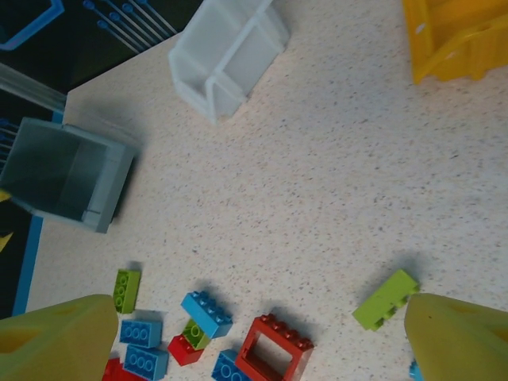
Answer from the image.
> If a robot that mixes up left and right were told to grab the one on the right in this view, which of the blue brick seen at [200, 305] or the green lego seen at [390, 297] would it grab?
The blue brick.
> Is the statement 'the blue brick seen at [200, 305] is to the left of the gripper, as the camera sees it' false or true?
True.
